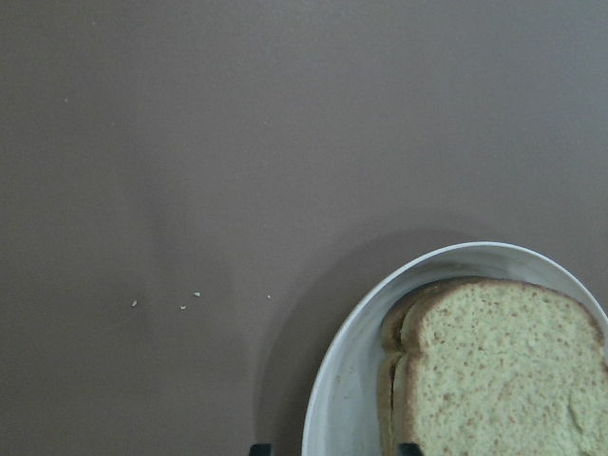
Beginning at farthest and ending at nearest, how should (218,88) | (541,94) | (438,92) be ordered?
(541,94) > (438,92) > (218,88)

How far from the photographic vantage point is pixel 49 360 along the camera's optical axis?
19.6cm

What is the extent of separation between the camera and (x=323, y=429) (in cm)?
21.9

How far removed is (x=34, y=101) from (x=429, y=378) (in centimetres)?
22.0

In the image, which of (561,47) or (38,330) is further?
(561,47)

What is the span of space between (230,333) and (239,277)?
0.092ft

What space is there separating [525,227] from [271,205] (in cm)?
16.5

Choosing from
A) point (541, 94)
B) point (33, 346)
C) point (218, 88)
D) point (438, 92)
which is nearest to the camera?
point (33, 346)

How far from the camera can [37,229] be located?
0.198 metres

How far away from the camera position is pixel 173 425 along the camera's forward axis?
210 millimetres

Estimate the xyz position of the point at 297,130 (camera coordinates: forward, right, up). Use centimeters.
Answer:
(23.7, -0.4, 5.4)

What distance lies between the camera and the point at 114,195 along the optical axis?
20.8 centimetres

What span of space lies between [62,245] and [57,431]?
8.3 centimetres

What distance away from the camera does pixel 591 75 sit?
0.303 metres

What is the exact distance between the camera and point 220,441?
215mm

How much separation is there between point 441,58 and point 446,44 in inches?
0.40

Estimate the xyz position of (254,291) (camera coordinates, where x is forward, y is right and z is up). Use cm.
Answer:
(22.5, -2.6, -3.1)

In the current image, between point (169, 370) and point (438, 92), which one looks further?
point (438, 92)

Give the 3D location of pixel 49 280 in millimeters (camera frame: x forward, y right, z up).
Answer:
(198, -114, -23)

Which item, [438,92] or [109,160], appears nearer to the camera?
[109,160]

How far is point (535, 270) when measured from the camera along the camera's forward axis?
0.248 metres

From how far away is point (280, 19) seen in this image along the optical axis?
0.238 meters
